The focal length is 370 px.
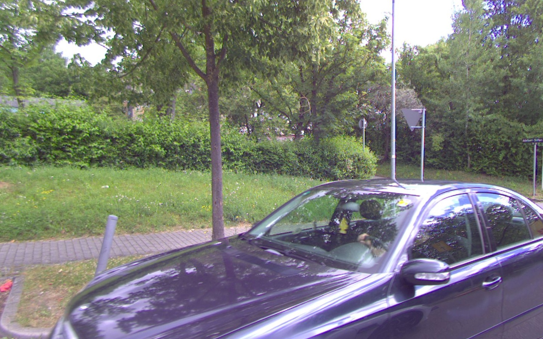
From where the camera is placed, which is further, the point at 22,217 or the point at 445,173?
the point at 445,173

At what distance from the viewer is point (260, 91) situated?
1473 cm

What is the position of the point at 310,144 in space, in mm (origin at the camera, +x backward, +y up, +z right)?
(-14226, 924, 1495)

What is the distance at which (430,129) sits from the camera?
2392 cm

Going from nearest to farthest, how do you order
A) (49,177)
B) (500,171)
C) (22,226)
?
(22,226) < (49,177) < (500,171)

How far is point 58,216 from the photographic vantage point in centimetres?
691

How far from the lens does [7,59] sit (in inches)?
376

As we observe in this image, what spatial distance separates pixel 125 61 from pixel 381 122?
80.8ft

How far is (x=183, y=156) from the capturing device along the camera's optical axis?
11580 mm

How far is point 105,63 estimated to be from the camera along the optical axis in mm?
5131

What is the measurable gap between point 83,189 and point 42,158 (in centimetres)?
253

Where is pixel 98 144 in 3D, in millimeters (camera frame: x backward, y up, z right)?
(-10162, 640, -4635)

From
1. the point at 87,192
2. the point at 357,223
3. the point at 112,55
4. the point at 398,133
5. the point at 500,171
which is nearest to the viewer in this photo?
the point at 357,223

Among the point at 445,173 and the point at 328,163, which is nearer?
the point at 328,163

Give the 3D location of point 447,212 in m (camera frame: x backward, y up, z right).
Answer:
(-2.54, -0.29, 1.21)

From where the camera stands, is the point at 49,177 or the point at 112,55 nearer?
the point at 112,55

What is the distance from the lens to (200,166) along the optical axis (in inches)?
464

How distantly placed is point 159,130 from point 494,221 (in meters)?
9.62

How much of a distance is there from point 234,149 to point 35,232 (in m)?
6.71

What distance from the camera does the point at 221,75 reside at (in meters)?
5.06

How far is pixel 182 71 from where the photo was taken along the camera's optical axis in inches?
239

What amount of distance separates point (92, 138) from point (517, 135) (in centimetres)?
2025

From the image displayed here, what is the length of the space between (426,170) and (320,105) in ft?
39.7
